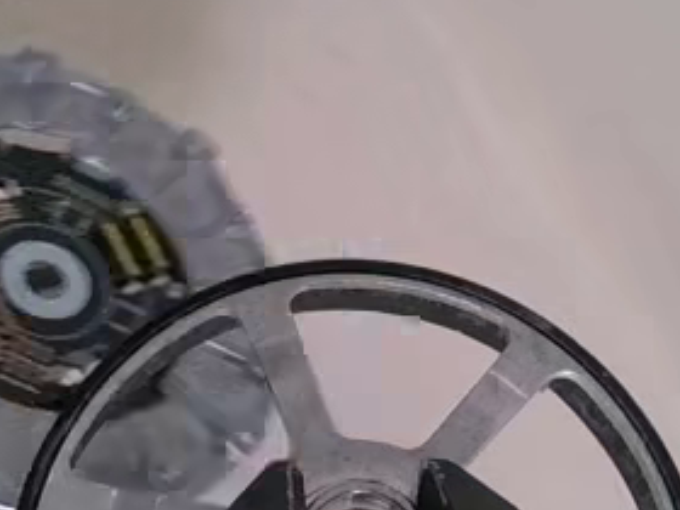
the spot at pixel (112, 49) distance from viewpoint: 0.215 metres
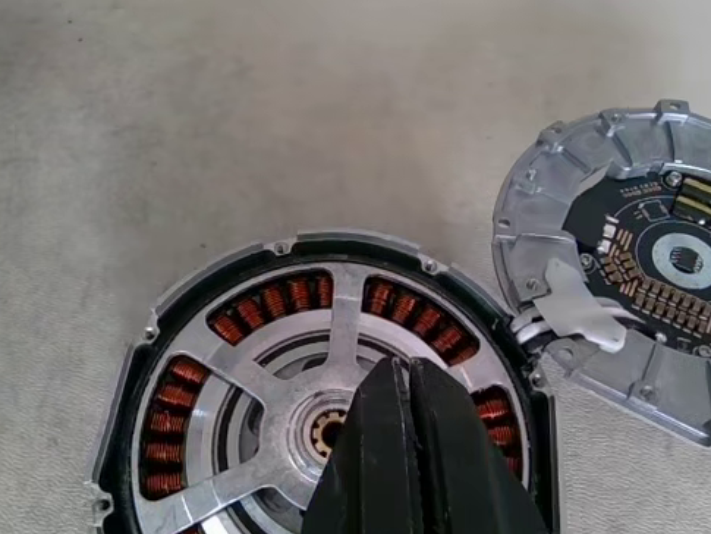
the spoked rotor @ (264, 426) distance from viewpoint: 0.097 metres
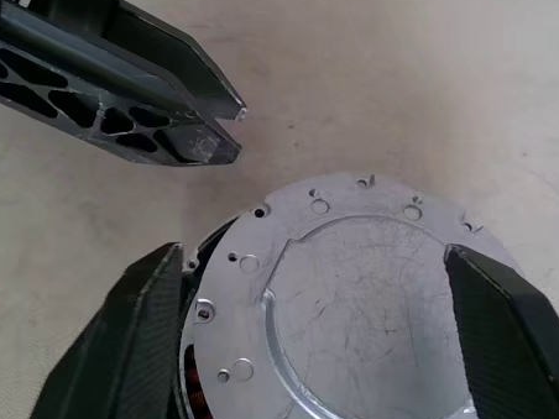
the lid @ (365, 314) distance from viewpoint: 0.102 metres
